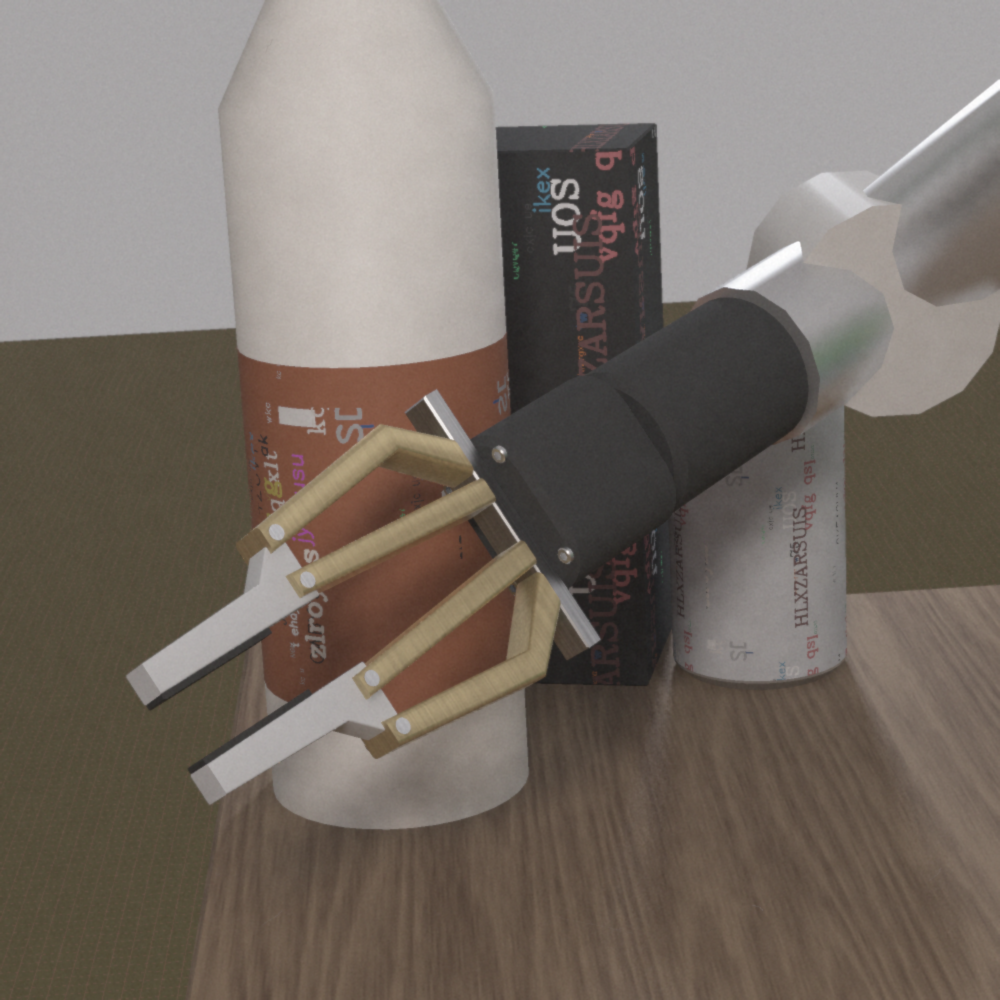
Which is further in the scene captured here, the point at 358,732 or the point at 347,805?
the point at 347,805

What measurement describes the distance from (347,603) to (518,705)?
0.077 m

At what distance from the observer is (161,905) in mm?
2491

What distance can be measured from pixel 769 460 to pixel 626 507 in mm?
186

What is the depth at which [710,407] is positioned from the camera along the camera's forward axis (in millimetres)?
727

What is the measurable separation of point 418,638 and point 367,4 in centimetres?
20.8

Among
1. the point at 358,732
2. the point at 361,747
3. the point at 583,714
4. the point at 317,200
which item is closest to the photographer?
the point at 358,732

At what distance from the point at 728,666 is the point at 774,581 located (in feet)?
0.123

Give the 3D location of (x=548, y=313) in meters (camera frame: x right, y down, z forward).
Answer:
(0.018, -0.067, 0.884)

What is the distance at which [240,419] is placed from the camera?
4.506 meters

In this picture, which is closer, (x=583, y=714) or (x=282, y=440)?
(x=282, y=440)

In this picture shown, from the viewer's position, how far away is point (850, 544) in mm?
3565

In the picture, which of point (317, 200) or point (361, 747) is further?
point (361, 747)

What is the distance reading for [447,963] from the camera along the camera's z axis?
0.704 metres

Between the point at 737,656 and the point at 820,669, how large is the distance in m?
0.033

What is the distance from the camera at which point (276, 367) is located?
0.768m

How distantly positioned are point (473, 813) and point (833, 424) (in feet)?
0.664

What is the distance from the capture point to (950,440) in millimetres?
4104

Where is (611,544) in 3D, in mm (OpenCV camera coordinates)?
(32, 13, 702)

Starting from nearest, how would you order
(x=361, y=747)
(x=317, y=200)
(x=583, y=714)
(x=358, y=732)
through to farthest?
(x=358, y=732) → (x=317, y=200) → (x=361, y=747) → (x=583, y=714)

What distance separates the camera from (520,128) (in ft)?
3.051

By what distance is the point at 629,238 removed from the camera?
0.870 m

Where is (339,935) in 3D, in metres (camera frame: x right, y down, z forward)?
(-0.048, 0.129, 0.726)
